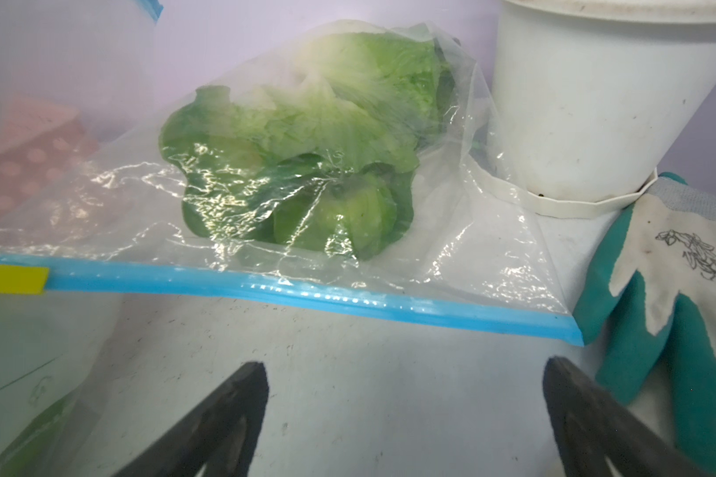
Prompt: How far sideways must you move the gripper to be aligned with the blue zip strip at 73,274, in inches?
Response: 5.1 in to the left

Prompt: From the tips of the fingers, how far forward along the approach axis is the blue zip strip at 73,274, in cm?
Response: 3.0 cm

